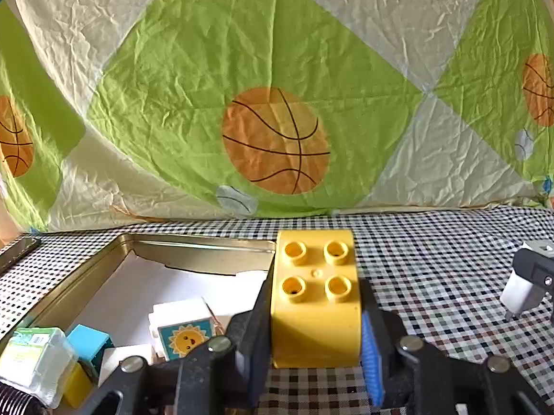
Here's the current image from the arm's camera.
Query: To put the sun-printed block at (185, 337) where the teal cube at (89, 344) is, should it go right or left in the photo? Answer in JSON.
Result: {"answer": "left"}
Query: Is the yellow toy brick at (316, 313) too wide to be grasped by fingers that can open only to 7 centimeters? Answer in JSON.
Result: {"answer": false}
Query: Tell me the move, in the camera's own directions (left/right, up/down, forward/back), that brings the sun-printed block at (185, 337) to where the open metal tin at (80, 285) is. Answer in cm. Roughly is fine. Positive means left and down and forward. Answer in JSON.
Result: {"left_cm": 15, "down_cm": -1, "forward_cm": 6}
Query: The sun-printed block at (185, 337) is the target. Which way does the yellow toy brick at (316, 313) have to move in the image to reach it, right or left? Answer in JSON.
Result: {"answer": "left"}
Query: The teal cube at (89, 344) doesn't move, so does the yellow toy brick at (316, 313) have to travel farther from the camera or closer to the camera to get to it? Answer in JSON.
Result: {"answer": "farther"}
